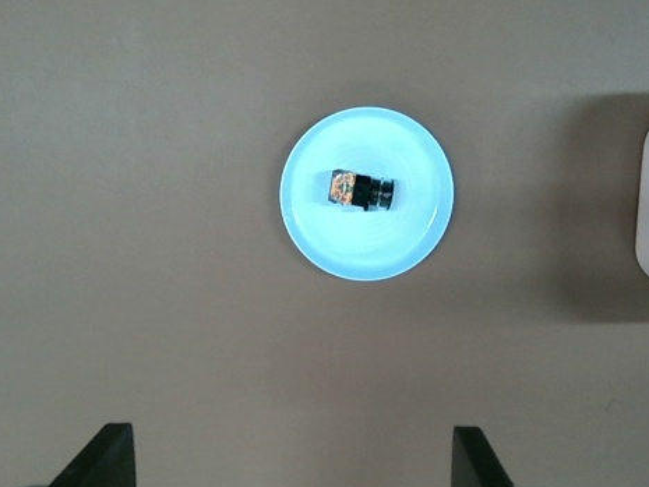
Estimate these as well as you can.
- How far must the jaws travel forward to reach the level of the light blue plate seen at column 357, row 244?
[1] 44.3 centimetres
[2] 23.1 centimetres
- 1
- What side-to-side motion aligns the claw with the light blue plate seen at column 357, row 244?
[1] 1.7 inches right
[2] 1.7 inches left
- 1
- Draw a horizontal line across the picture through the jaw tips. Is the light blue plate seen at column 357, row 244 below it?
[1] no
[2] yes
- 1
